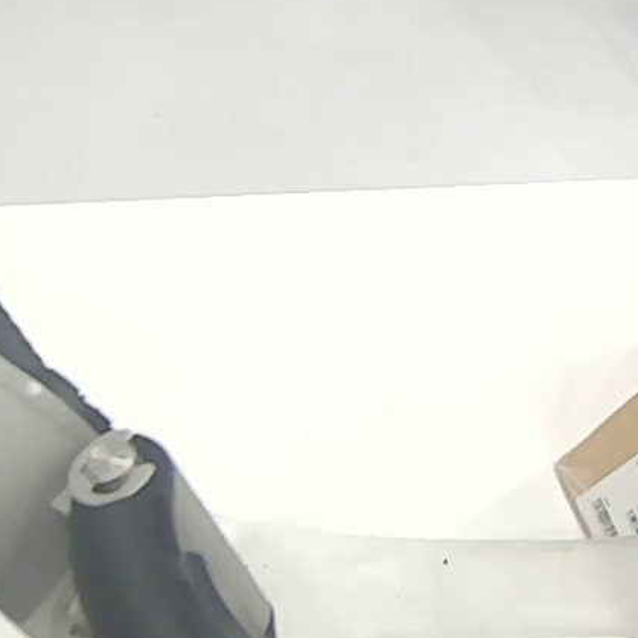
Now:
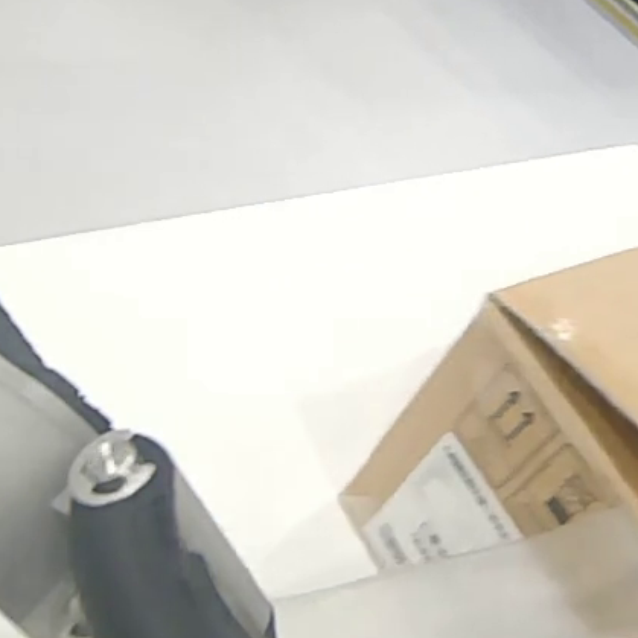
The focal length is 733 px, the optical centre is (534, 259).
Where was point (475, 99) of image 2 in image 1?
out of view
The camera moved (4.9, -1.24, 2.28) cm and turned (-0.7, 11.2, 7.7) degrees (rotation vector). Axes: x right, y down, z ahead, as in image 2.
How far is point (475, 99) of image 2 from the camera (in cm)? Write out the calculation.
Same point in image 1: out of view, so can't triangulate
Depth ≈ 218.1 cm
